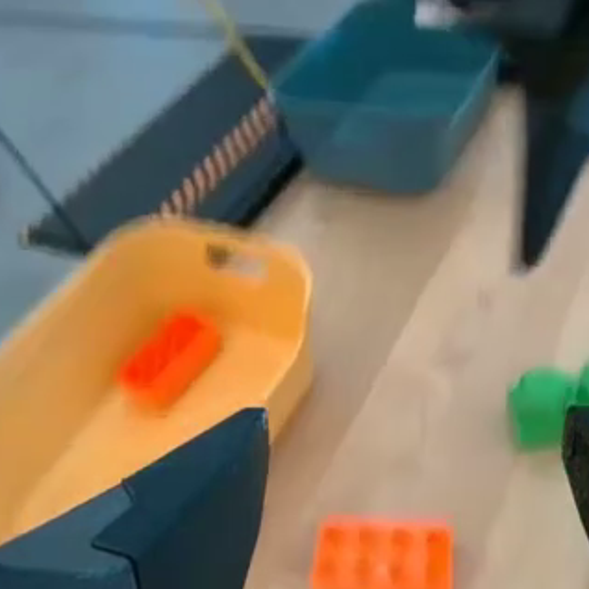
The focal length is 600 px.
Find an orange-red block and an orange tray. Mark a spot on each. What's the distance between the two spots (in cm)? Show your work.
Orange-red block: at (384, 558), depth ~ 27.6 cm
Orange tray: at (37, 434), depth ~ 34.2 cm
Difference in the image plane ~ 20.2 cm
Depth difference = 34.2 - 27.6 = 6.6 cm
Total distance = sqrt(difference in the image plane**2 + depth difference**2) = sqrt(20.2**2 + 6.6**2) = 21.3 cm
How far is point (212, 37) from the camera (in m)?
2.772
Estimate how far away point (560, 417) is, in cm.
30.3
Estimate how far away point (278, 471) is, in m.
0.335
